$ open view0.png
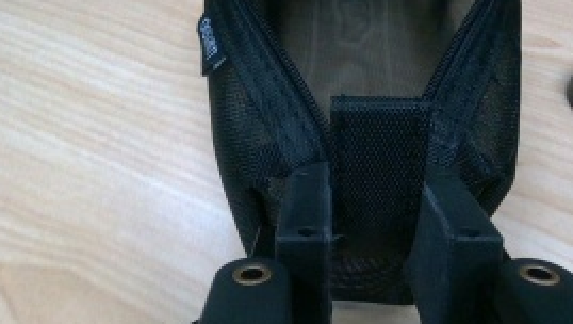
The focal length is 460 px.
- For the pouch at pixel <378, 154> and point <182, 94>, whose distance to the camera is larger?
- Point <182, 94>
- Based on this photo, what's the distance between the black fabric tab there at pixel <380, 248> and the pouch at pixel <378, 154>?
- 2.0 centimeters
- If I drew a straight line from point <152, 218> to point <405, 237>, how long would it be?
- 10.7 centimeters
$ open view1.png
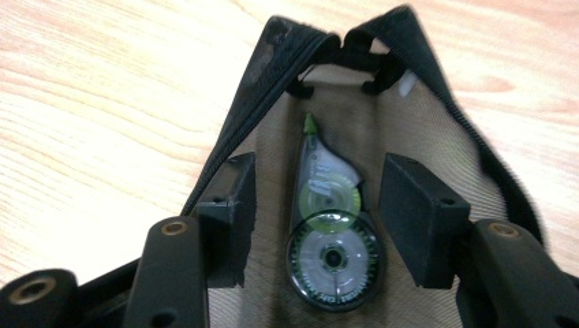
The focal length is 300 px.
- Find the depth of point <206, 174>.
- 9.2 centimeters
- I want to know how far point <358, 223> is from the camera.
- 12.6 centimeters
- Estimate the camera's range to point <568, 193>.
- 15.3 centimeters
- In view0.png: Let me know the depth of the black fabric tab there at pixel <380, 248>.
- 9.3 centimeters
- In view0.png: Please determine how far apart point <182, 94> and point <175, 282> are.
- 9.3 centimeters
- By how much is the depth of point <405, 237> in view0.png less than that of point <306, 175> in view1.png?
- 5.7 centimeters
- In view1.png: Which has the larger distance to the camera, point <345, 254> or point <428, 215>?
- Point <345, 254>
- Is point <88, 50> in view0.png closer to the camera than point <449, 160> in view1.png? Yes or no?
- No
